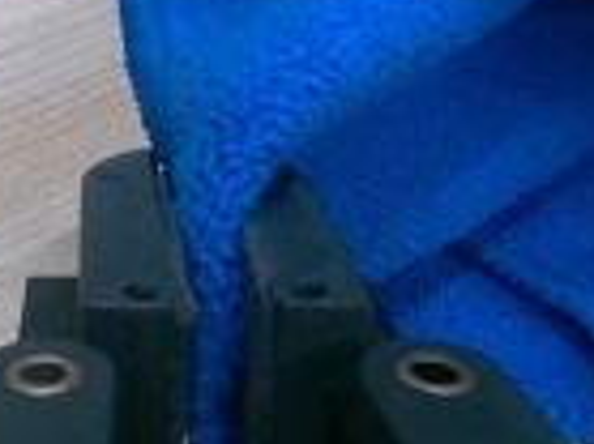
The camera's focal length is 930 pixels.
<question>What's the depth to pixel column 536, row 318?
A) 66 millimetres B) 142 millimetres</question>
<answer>B)</answer>
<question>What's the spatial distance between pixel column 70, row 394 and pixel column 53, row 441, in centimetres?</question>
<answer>0.5 centimetres</answer>
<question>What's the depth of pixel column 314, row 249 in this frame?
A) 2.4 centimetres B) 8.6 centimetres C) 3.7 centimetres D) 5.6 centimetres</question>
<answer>B)</answer>
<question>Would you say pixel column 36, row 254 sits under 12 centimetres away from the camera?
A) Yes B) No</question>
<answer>B)</answer>
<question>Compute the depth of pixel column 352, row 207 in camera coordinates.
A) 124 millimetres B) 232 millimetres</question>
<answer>A)</answer>
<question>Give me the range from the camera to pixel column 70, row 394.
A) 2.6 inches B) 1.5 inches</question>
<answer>A)</answer>
